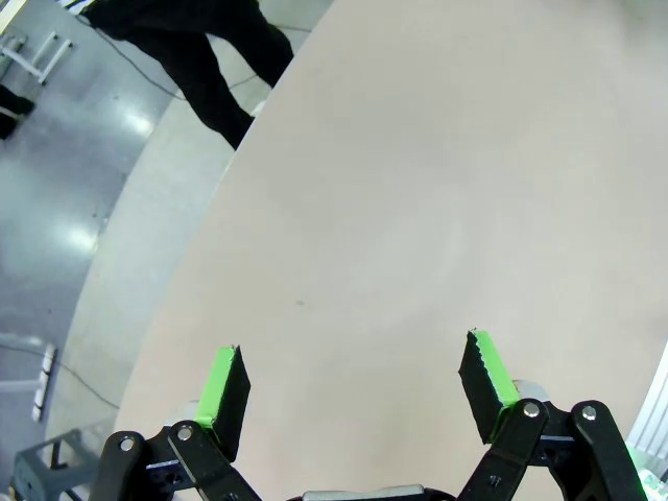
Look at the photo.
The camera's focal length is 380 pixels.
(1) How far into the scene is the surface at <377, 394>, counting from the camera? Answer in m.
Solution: roughly 0.392 m
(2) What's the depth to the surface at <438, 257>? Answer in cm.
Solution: roughly 40.4 cm
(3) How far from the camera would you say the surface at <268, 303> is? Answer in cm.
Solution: roughly 43.5 cm
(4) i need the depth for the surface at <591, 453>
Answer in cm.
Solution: roughly 7.2 cm
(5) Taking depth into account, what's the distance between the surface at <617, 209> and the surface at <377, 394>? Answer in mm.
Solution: roughly 361 mm
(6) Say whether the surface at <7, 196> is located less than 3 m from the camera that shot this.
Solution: yes
